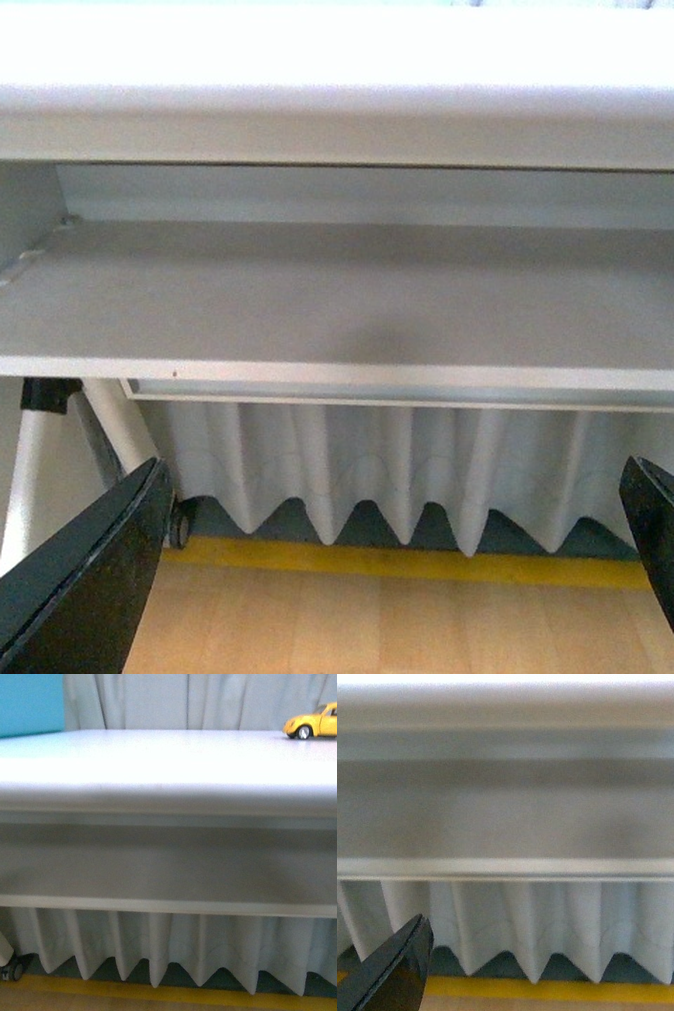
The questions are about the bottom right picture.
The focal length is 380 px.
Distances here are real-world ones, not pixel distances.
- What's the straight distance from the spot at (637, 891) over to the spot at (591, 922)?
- Somewhere around 0.124 meters.
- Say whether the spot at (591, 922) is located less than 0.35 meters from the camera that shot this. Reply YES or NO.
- NO
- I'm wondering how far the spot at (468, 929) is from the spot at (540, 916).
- Close to 0.144 meters.
